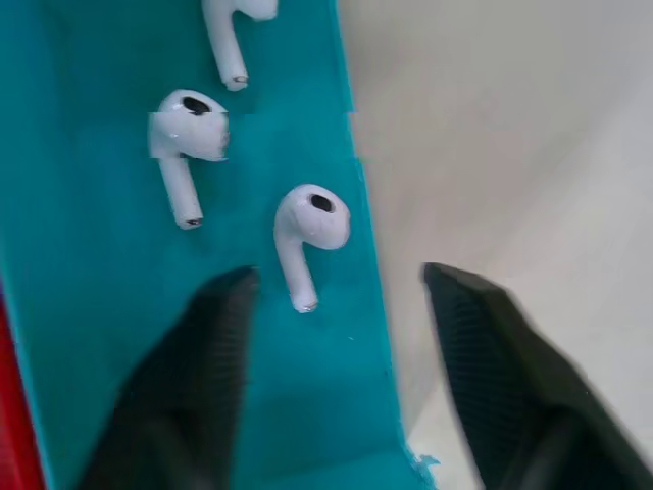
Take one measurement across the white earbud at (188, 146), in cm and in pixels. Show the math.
Actual size ~ 4.1 cm
Edges: (188, 90), (188, 229)
Size in the image = 229 - 90 = 139 px
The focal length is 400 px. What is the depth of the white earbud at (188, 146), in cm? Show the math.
Distance from the camera = focal length * actual size / size in the image = 400 * 4.1 / 139 = 11.8 cm
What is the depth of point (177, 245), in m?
0.129
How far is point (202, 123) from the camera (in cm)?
11.0
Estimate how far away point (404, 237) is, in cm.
14.1
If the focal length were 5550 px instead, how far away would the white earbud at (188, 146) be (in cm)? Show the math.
Distance from the camera = focal length * actual size / size in the image = 5550 * 4.1 / 139 = 163.7 cm
